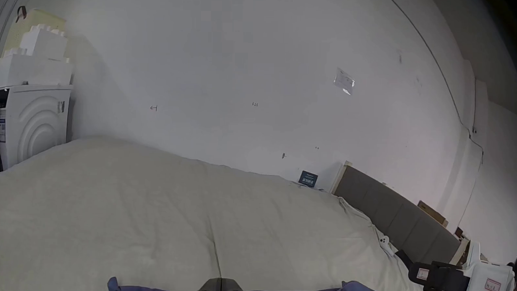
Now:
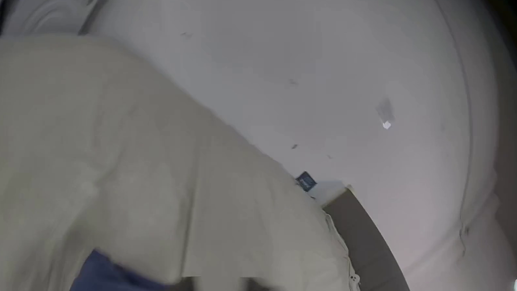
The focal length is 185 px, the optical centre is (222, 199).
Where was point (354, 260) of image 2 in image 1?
[379, 224]
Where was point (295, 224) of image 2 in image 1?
[308, 221]
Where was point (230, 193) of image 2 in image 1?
[242, 223]
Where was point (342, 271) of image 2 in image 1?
[370, 239]
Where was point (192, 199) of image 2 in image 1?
[215, 240]
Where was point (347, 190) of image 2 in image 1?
[346, 167]
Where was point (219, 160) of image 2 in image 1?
[224, 201]
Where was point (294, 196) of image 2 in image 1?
[299, 198]
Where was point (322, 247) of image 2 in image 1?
[341, 228]
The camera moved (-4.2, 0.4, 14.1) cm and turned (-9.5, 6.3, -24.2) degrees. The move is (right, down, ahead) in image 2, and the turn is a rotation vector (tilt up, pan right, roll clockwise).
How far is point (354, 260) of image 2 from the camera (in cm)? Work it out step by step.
In image 1: (379, 224)
Lens distortion: too large to triangulate
Estimated depth: about 93.0 cm
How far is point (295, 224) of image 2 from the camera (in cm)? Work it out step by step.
In image 1: (308, 221)
Lens distortion: too large to triangulate
Estimated depth: about 75.2 cm
